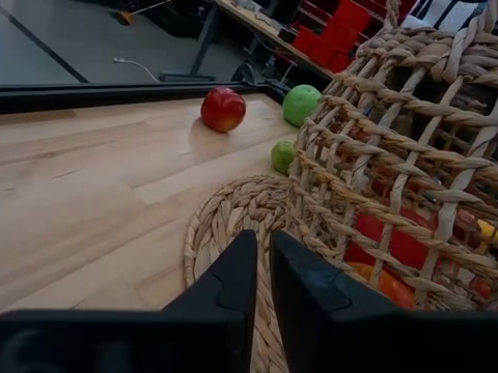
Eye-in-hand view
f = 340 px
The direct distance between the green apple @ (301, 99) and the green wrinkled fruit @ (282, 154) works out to 235 mm.
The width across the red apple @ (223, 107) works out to 60 mm.
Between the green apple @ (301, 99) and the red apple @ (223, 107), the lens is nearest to the red apple.
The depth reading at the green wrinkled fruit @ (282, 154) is 477 mm.
